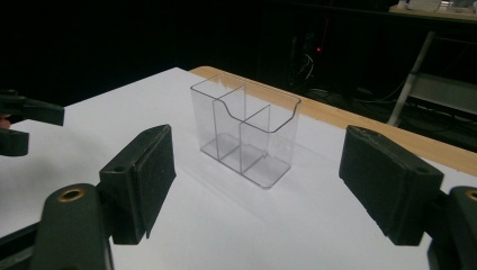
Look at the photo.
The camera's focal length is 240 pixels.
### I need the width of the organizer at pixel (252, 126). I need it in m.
roughly 0.135 meters

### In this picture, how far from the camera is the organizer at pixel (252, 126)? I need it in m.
roughly 0.261 meters

